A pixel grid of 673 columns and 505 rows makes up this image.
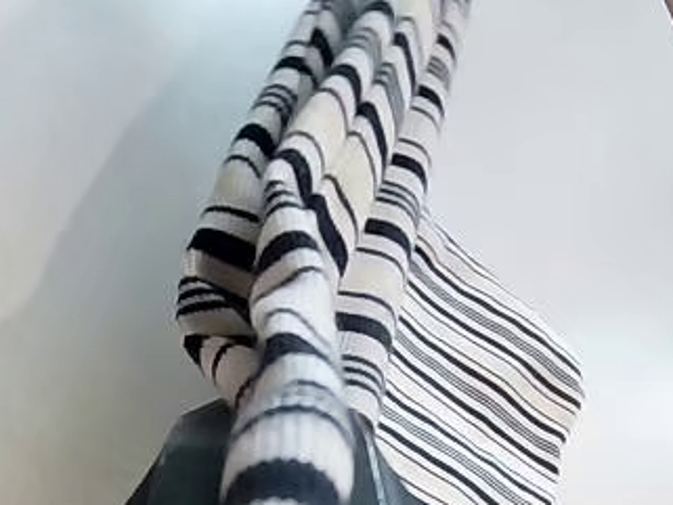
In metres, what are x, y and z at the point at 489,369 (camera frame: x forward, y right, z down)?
(0.278, 0.066, 0.051)

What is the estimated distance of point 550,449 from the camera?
11.56 inches

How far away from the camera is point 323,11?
0.121 m

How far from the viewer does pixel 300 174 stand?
0.304 feet

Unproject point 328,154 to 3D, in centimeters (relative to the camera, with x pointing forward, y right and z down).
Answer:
(9.9, -0.1, -1.4)

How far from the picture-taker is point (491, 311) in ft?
0.962

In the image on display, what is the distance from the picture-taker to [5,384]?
0.487ft

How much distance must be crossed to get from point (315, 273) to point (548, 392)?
25.1 centimetres

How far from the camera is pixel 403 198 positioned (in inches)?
4.77

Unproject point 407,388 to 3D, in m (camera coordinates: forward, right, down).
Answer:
(0.238, 0.027, 0.051)

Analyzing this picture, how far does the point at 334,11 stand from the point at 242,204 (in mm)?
46

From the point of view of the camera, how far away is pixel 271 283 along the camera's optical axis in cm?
7.7

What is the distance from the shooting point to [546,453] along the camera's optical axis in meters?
0.289

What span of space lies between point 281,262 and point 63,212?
12.2 centimetres

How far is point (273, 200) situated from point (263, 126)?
0.060 feet

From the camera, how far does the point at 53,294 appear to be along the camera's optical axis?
166 mm
